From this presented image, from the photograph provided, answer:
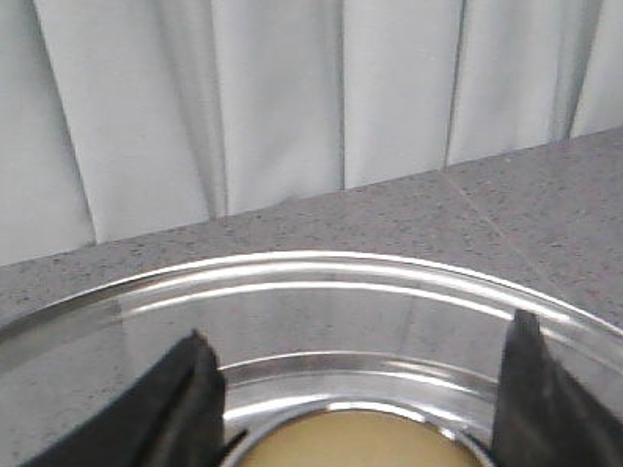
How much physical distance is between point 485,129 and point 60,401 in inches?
15.22

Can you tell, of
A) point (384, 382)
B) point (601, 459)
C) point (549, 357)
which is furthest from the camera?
point (384, 382)

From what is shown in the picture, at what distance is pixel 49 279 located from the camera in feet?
1.734

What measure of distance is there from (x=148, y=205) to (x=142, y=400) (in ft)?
1.524

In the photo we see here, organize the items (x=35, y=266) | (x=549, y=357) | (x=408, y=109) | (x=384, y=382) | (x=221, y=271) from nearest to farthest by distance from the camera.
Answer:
(x=549, y=357), (x=221, y=271), (x=384, y=382), (x=35, y=266), (x=408, y=109)

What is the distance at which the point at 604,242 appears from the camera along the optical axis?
545 millimetres

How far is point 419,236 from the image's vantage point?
558mm

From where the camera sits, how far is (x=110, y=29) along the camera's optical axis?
46.5cm

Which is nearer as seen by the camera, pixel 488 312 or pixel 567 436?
pixel 567 436

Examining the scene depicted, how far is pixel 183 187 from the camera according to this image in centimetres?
55.5

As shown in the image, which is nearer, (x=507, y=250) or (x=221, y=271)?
(x=221, y=271)

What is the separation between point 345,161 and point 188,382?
502 millimetres

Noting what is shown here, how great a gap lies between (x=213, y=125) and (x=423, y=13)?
16.8 cm

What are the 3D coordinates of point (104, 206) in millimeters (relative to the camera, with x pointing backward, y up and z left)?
(-538, 18, 139)

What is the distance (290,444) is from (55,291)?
44.4 centimetres

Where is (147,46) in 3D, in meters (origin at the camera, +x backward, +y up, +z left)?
(-0.482, 0.114, 0.100)

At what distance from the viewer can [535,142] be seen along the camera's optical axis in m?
0.663

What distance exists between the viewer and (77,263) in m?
0.542

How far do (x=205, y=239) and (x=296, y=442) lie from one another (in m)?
0.462

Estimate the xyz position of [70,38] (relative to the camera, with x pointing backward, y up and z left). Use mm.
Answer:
(-457, 112, 138)

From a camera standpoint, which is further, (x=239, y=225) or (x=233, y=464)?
(x=239, y=225)

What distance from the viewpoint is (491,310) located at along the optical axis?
0.211m

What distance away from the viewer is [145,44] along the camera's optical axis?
481 mm
